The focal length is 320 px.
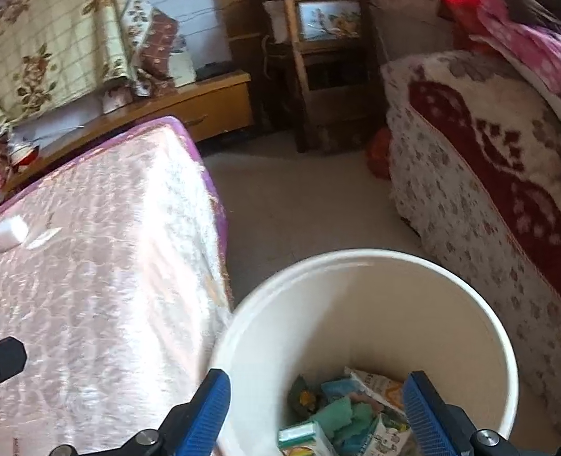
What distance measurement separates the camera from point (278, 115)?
1665 mm

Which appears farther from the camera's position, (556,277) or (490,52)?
(490,52)

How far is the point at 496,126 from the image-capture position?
0.404m

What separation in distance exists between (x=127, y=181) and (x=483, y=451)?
46.3 centimetres

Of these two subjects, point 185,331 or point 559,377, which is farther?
point 559,377

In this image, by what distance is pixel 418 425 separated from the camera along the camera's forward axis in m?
0.080

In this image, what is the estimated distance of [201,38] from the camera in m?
1.429

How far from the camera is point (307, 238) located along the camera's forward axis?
3.137 ft

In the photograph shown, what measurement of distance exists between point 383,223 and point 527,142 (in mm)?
592

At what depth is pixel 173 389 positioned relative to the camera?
0.186 m

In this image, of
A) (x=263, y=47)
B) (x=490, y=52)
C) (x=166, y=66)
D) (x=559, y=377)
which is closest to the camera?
(x=559, y=377)

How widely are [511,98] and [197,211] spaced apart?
567 millimetres

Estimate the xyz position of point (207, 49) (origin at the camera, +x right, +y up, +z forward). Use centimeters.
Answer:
(-39.8, 95.9, 147.2)

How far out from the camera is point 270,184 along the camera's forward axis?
1261 mm

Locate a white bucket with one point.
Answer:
(505, 338)

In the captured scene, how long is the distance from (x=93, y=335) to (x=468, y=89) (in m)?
0.610

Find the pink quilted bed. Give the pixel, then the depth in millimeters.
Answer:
(91, 318), 210 millimeters

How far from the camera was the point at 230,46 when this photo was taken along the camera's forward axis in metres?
1.487

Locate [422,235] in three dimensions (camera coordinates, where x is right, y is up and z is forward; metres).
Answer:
(0.375, -0.010, 0.790)
